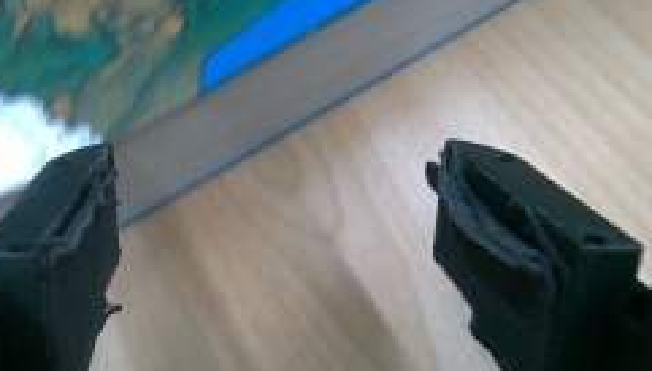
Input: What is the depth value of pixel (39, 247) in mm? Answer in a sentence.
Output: The camera is 62 mm from pixel (39, 247).
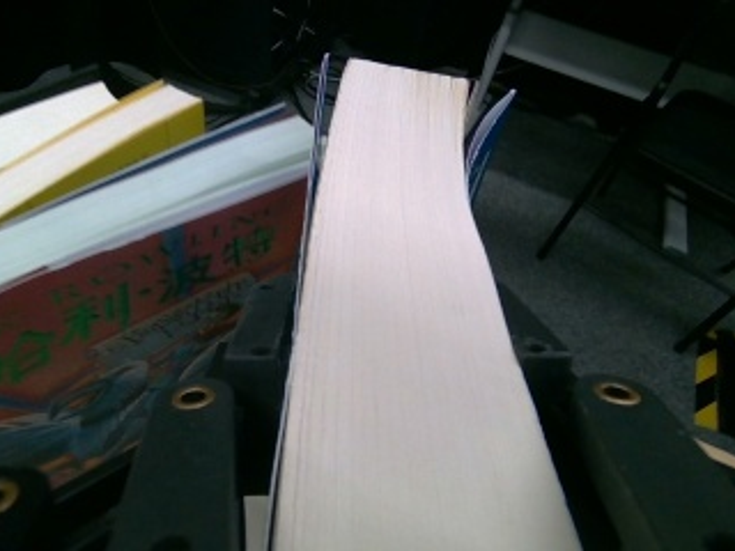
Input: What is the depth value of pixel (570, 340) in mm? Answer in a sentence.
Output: The camera is 1300 mm from pixel (570, 340).
